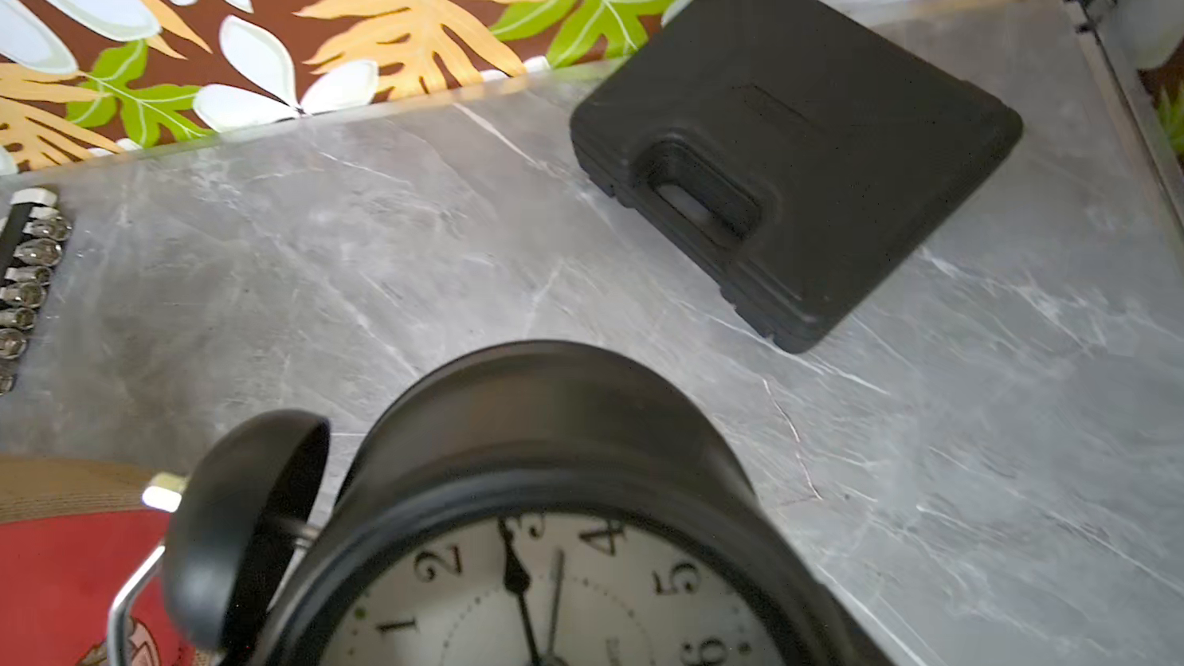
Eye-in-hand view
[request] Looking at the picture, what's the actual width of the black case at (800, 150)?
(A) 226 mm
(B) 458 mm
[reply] A
